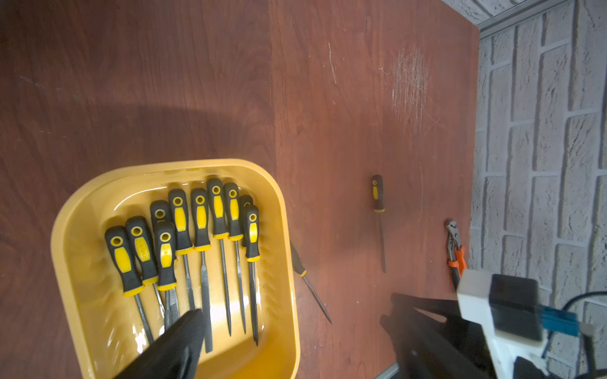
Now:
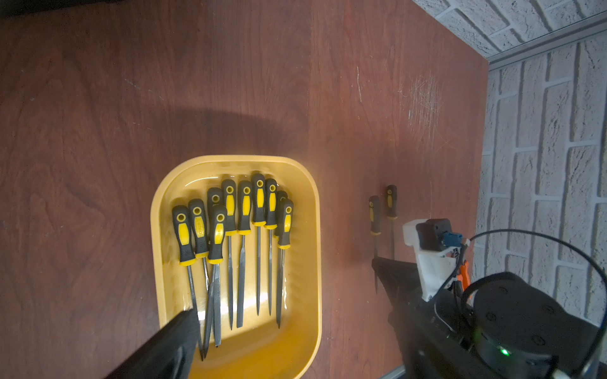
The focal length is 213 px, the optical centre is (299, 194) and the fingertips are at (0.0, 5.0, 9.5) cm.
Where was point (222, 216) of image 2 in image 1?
[167, 235]
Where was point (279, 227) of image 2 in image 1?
[246, 237]
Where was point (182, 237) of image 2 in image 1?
[122, 263]
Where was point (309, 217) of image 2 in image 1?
[277, 223]
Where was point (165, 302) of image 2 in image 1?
[87, 346]
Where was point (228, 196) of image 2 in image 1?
[176, 209]
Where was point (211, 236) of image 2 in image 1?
[159, 258]
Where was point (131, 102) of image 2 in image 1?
[33, 105]
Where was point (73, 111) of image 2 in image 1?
out of view
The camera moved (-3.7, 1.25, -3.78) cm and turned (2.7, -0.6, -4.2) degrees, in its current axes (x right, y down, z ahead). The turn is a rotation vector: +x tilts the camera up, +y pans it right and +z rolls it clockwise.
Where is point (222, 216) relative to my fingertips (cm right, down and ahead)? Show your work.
Same point in image 1: (167, 235)
Lens distortion: small
Corrected for the turn = (167, 235) rotated by (-2.7, 0.6, 4.2) degrees = (166, 235)
Shift in x = 166 − 222 = -56 px
Pixels from centre = 166 − 299 = -133 px
Depth = (focal length × move right − pixels from centre × move ahead) / shift = (213 × (-3.7) − (-133) × (-3.78)) / (-56) = (-788.1 − 502.74) / (-56) = -1290.84 / (-56) = 23.1 cm
Right of the camera = (x − centre x) × depth / focal length = (222 − 299) × 23.1 / 213 = -8.4 cm
Down from the camera = (y − centre y) × depth / focal length = (216 − 194) × 23.1 / 213 = 2.4 cm
Offset = (right, down, depth) − fingertips = (-8.4, 2.4, 23.1) − (0.0, 5.0, 9.5) = (-8.4, -2.6, 13.6) cm
Between the fingers? no
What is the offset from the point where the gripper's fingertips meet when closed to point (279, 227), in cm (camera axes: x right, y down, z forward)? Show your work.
Same point in image 1: (246, 237)
Lens distortion: small
Corrected for the turn = (246, 237) rotated by (-2.7, 0.6, 4.2) degrees = (244, 243)
Shift in x = 244 − 279 = -35 px
Pixels from centre = 244 − 299 = -55 px
Depth = (focal length × move right − pixels from centre × move ahead) / shift = (213 × (-3.7) − (-55) × (-3.78)) / (-35) = (-788.1 − 207.9) / (-35) = -996 / (-35) = 28.5 cm
Right of the camera ≈ -2.6 cm
Down from the camera ≈ 4.2 cm
Offset = (right, down, depth) − fingertips = (-2.6, 4.2, 28.5) − (0.0, 5.0, 9.5) = (-2.6, -0.8, 19.0) cm
Between the fingers? no
